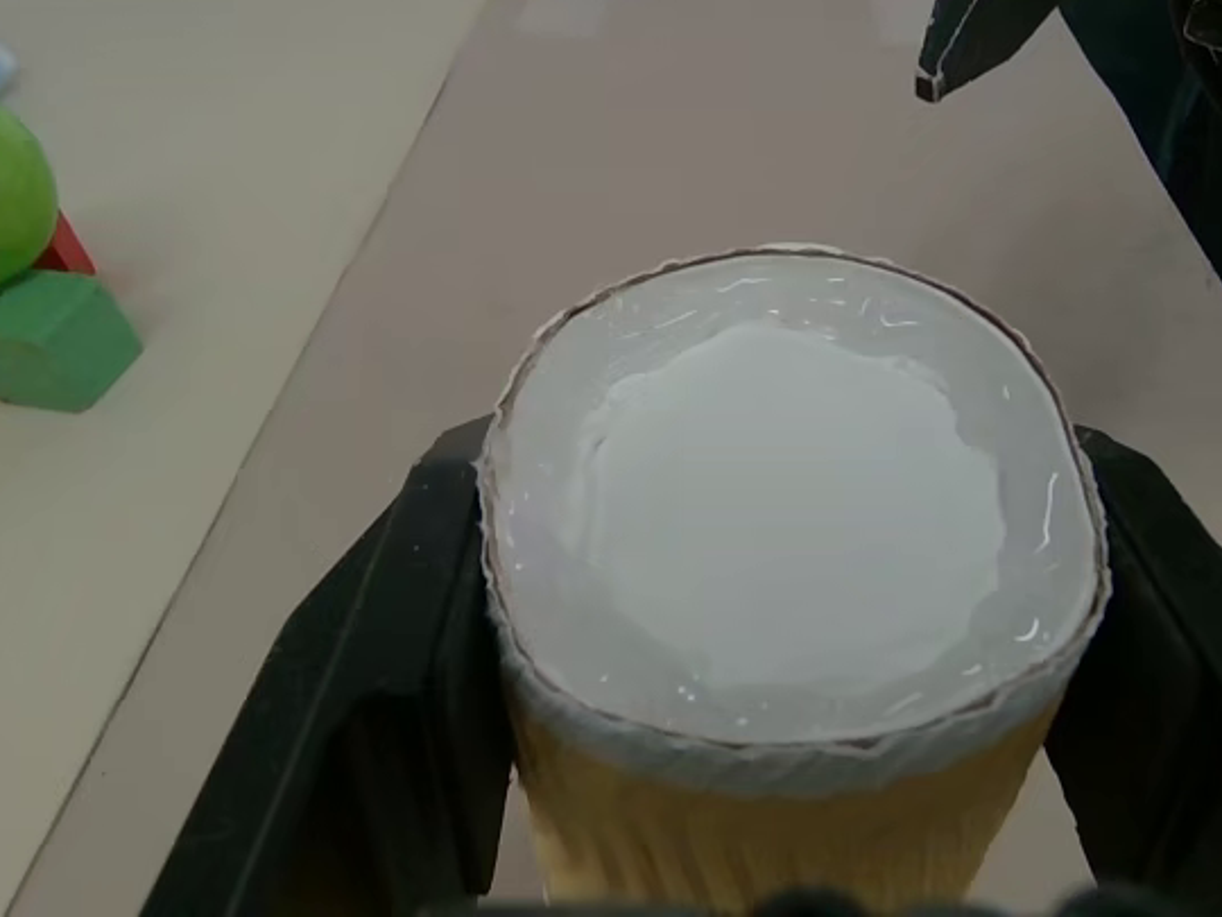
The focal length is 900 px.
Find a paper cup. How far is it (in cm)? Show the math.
Pixel: (795, 521)
Opposite edges: (489, 578), (1105, 578)
Span in pixels = 1105 - 489 = 616 px
Real span ~ 4.5 cm
Depth = focal length * real span / span in pixels = 900 * 4.5 / 616 = 6.6 cm
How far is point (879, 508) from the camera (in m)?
0.069
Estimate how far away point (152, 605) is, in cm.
27.8
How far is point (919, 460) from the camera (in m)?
0.071
